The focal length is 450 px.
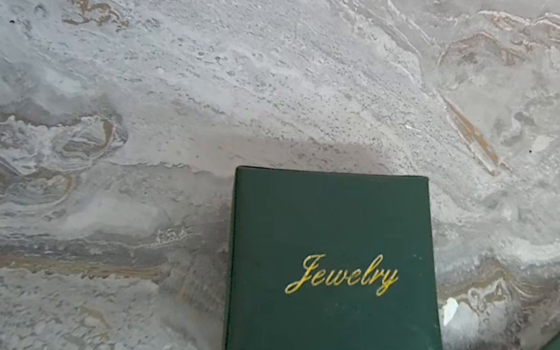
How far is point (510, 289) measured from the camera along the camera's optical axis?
221 millimetres

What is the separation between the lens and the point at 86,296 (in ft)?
0.68

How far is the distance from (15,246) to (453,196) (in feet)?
0.64

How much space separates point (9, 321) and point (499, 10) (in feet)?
0.98

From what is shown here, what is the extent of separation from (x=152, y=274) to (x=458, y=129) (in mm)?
168

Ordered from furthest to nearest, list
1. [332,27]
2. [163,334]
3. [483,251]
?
[332,27] → [483,251] → [163,334]

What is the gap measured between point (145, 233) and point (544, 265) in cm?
20.0

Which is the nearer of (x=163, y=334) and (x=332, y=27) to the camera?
(x=163, y=334)

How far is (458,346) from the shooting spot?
0.691ft

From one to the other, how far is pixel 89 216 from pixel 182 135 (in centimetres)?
4.8

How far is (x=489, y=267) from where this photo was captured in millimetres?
224

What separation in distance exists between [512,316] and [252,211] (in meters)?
0.14

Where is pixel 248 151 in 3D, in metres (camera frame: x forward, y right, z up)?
(0.230, -0.012, 0.011)

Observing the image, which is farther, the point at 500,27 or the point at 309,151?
the point at 500,27

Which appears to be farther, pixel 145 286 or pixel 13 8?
pixel 13 8

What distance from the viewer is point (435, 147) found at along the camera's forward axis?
0.790 feet

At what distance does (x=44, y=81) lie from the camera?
0.758 feet

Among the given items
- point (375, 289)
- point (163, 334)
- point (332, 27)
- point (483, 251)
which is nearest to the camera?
point (375, 289)

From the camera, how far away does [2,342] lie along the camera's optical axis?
0.20 metres

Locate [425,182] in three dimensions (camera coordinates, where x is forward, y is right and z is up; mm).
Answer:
(196, 66, -4)

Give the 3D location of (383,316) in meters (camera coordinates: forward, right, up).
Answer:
(0.176, 0.041, -0.051)

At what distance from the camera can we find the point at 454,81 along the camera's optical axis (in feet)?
0.84

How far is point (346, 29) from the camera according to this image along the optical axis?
0.844 ft
